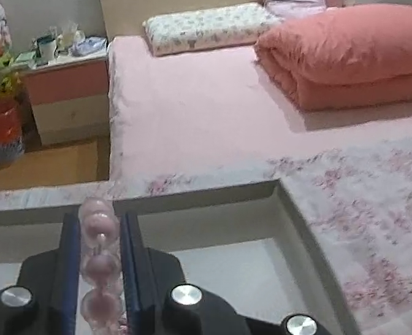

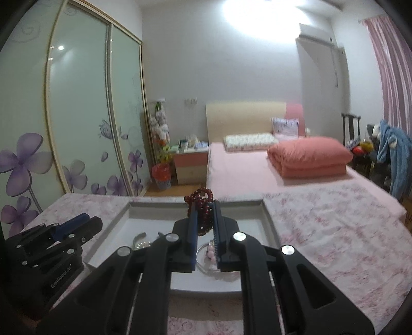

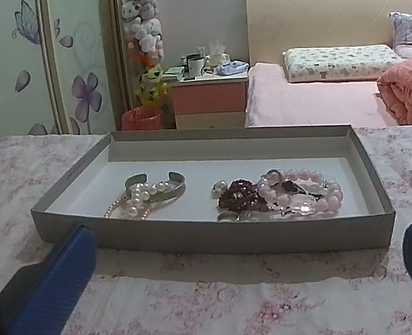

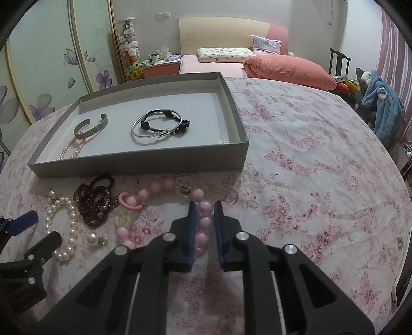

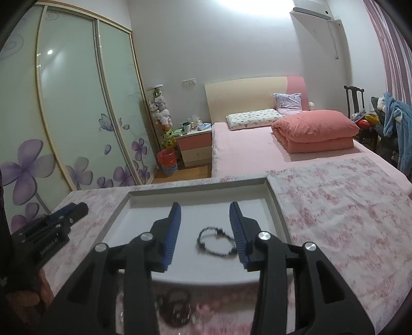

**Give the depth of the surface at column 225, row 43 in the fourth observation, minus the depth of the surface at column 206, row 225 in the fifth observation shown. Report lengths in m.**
1.287 meters

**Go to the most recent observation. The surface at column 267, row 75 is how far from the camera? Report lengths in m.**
1.812 meters

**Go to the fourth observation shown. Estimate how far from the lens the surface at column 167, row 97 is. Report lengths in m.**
0.260 meters

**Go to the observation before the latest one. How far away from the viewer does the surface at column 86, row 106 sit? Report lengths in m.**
0.265 meters

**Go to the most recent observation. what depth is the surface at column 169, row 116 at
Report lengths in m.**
2.076 meters

